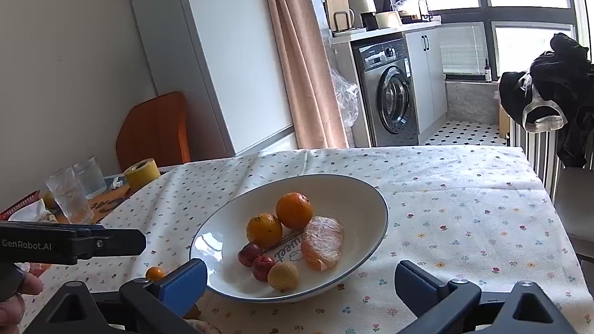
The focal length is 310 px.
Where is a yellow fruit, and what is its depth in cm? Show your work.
Pixel: (283, 276)
Edges: (267, 277), (299, 277)
Size in the image = 299 - 267 = 32 px
Physical size ~ 2.8 cm
Depth = focal length * physical size / size in the image = 310 * 2.8 / 32 = 27.1 cm
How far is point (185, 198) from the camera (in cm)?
53.2
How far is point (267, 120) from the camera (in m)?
1.26
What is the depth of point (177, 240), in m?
0.41
